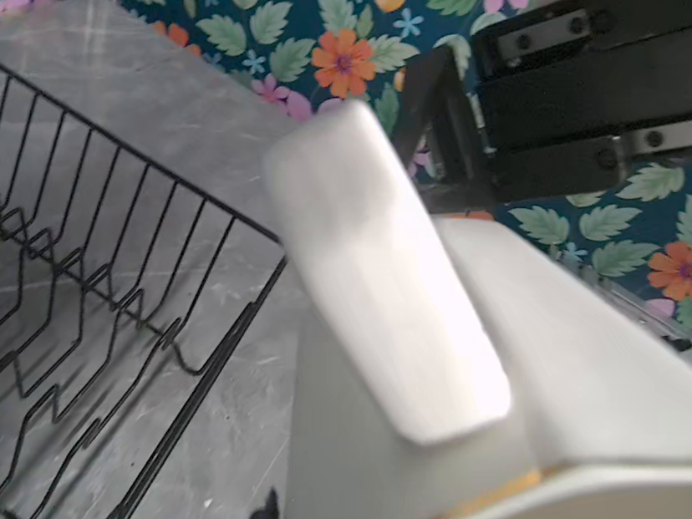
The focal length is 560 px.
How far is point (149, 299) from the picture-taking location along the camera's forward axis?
1.547ft

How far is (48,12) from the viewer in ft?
2.14

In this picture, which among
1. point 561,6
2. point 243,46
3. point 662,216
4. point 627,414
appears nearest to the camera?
point 627,414

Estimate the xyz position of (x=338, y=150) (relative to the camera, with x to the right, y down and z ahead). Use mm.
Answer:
(-1, -13, 68)

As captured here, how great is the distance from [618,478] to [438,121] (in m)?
0.18

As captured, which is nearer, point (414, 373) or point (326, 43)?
point (414, 373)

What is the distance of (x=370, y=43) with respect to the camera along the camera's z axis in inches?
27.79

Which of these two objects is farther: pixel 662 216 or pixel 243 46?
pixel 243 46

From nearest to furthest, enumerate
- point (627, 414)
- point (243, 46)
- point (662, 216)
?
point (627, 414), point (662, 216), point (243, 46)

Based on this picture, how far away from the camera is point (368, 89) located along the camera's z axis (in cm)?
74.2

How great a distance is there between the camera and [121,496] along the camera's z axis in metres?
0.37

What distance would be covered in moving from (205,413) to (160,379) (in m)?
0.04

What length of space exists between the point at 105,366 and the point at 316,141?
40.1cm

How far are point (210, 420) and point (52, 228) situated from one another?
0.696 ft

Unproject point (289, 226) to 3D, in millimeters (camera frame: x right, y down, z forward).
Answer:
(-7, -4, 68)

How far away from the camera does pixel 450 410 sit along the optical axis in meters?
0.07

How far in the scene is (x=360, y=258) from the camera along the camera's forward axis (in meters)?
0.07

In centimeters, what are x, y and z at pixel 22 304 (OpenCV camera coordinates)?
(-25.3, 3.2, 42.0)

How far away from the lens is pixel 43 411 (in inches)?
15.04

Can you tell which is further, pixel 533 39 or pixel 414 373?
pixel 533 39

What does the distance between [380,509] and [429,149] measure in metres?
0.18

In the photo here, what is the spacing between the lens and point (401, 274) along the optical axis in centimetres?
6.7

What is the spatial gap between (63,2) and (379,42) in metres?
0.41
